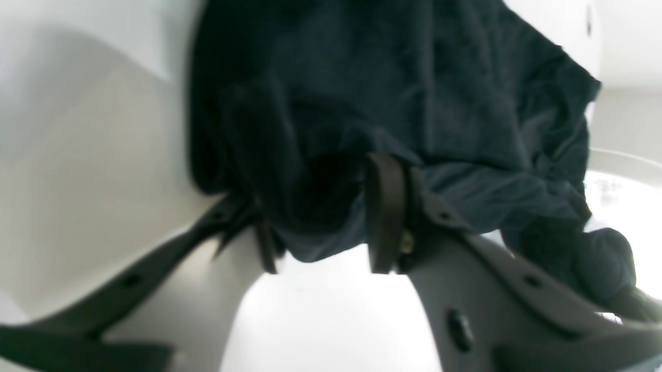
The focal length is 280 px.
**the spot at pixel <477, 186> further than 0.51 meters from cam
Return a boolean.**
false

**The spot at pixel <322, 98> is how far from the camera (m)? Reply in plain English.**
Roughly 0.110 meters from the viewpoint.

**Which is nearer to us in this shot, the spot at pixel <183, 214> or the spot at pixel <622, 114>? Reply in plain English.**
Closer: the spot at pixel <183, 214>

